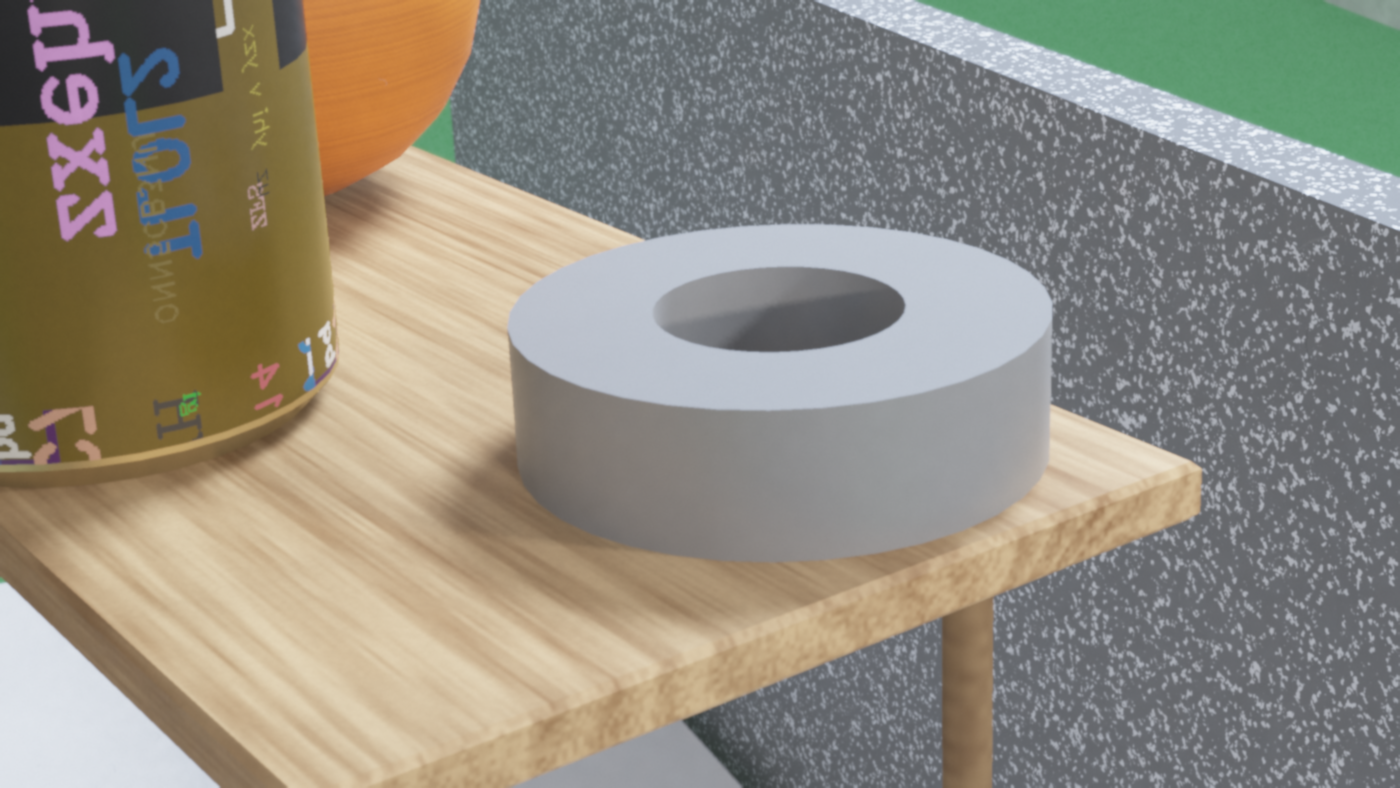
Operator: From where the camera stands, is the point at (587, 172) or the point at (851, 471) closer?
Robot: point at (851, 471)
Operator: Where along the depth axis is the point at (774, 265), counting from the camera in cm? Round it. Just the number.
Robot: 31
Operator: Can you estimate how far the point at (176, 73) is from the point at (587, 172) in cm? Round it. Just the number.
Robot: 47
